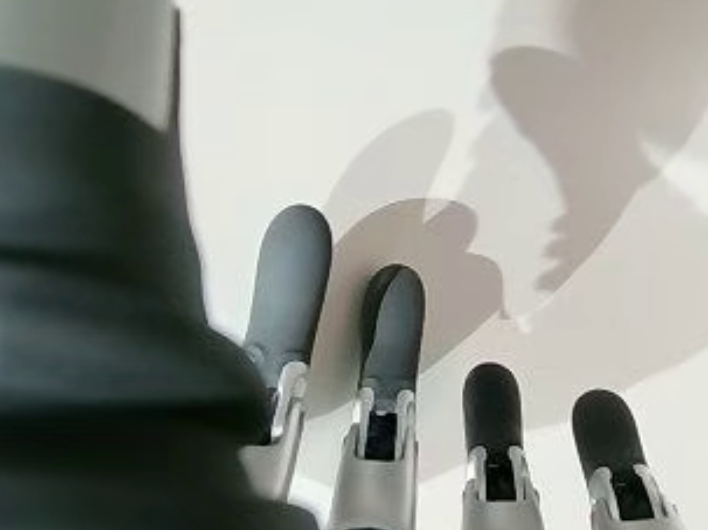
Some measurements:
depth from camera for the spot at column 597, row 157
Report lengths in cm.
23.5 cm

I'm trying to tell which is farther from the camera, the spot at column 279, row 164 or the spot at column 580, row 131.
The spot at column 580, row 131

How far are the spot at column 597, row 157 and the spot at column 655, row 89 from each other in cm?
6.4 cm

